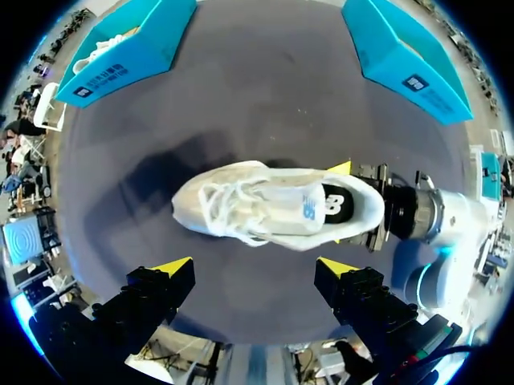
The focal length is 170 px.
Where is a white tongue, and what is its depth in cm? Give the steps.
Location: (293, 210)
Edges: (264, 211), (325, 208)
Size in pixels = sqrt((325 - 264)^2 + (211 - 208)^2) = 61 px
Actual size ≈ 6.8 cm
Distance = focal length * actual size / size in pixels = 170 * 6.8 / 61 = 19.0 cm
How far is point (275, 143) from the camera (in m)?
0.263
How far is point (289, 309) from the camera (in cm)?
29.3
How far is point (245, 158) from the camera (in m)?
0.266
